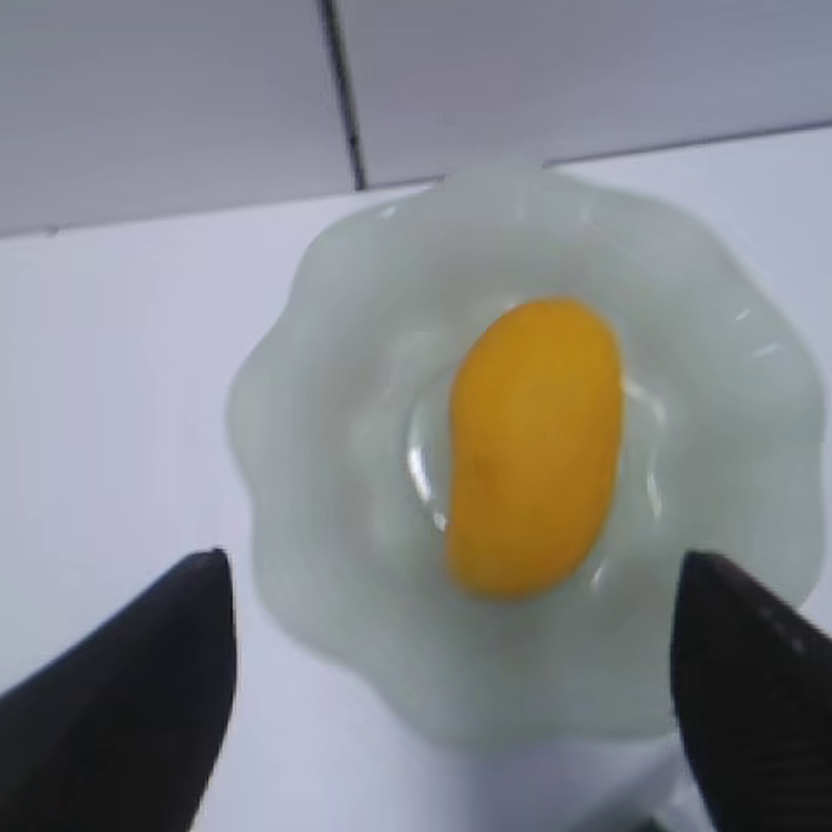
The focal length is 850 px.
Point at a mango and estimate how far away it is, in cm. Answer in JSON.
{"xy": [537, 447], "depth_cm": 30.5}
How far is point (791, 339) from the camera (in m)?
0.317
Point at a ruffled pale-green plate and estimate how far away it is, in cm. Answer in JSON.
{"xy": [344, 348], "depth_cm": 32.9}
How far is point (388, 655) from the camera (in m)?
0.319
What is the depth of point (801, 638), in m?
0.092
